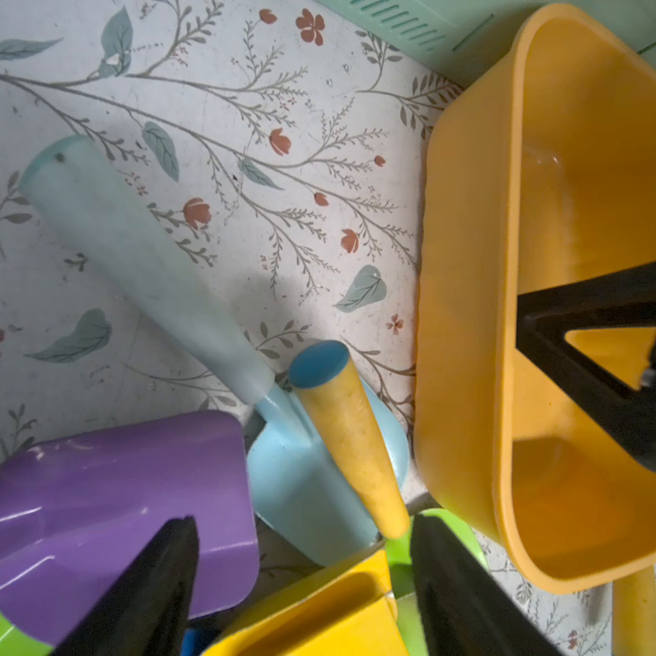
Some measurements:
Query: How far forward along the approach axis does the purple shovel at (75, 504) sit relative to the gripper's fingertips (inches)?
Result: about 0.7 inches
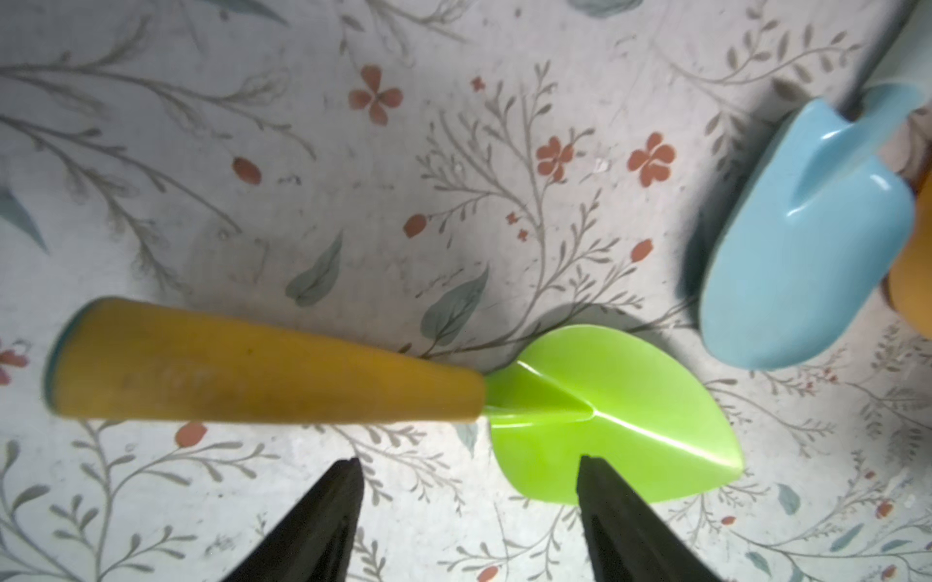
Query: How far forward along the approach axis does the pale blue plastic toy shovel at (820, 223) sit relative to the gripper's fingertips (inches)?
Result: about 2.5 inches
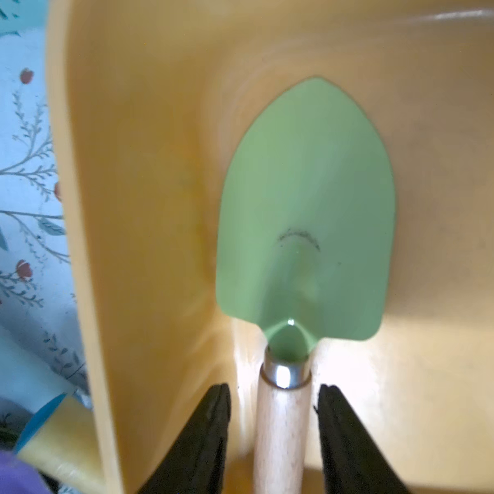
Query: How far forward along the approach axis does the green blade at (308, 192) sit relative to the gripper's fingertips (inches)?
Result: about 1.6 inches
